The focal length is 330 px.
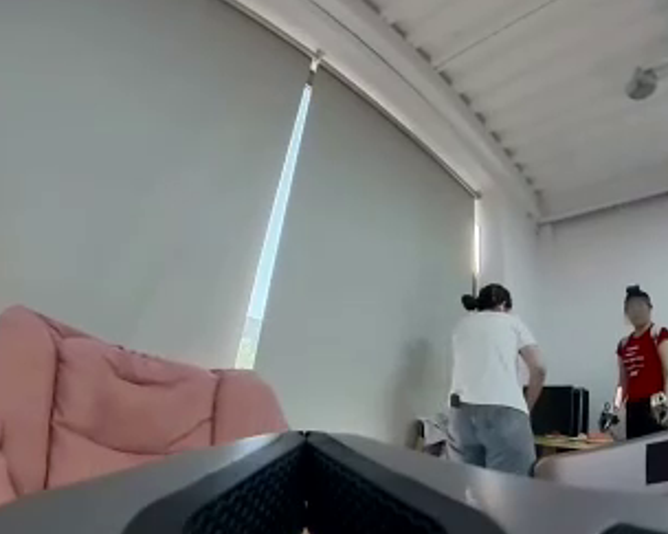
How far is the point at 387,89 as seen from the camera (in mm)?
1880

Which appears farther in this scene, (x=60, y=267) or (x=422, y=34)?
(x=422, y=34)

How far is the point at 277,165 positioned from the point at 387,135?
92.4 cm

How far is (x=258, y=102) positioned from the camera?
4.511 feet

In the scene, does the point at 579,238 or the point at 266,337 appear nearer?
the point at 266,337

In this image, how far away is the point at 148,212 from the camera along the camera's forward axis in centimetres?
99.0

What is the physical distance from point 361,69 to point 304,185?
34.90 inches

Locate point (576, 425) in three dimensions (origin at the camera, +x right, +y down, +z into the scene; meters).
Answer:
(1.653, 1.045, 1.853)

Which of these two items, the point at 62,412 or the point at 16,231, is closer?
the point at 62,412

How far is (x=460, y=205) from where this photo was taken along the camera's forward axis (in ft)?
8.168

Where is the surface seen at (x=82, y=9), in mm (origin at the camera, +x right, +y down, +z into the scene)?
(-953, -1024, 884)

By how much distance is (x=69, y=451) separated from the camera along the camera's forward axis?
1.344 ft

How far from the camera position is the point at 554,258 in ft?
9.584

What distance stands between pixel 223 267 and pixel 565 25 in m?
2.277

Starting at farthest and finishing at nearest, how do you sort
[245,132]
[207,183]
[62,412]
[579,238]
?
[579,238] → [245,132] → [207,183] → [62,412]

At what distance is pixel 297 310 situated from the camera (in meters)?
1.315

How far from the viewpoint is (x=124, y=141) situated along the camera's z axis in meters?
0.963

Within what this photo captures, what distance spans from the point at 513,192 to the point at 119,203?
294.3 centimetres

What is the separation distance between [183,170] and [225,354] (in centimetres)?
68.1

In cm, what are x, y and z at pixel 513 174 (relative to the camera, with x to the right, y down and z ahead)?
(155.4, -79.7, 266.3)

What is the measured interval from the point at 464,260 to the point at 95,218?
2.272 metres

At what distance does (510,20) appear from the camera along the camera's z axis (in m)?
1.565

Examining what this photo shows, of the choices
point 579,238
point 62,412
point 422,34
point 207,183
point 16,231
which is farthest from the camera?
point 579,238
